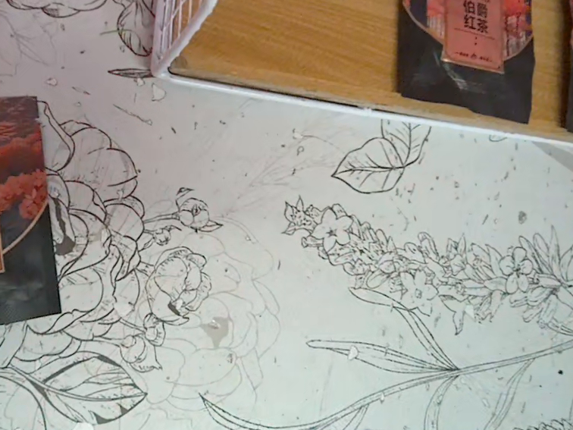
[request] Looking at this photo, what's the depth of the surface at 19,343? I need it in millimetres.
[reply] Maybe 195 millimetres.
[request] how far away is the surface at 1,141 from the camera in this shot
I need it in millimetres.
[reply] Approximately 190 millimetres.
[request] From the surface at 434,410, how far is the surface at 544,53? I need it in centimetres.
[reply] Around 17.9 centimetres, point to point.
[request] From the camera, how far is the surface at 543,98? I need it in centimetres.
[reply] I'd say 29.6 centimetres.
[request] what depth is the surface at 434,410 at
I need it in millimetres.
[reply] Estimated at 278 millimetres.
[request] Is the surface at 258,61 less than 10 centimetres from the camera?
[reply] No.
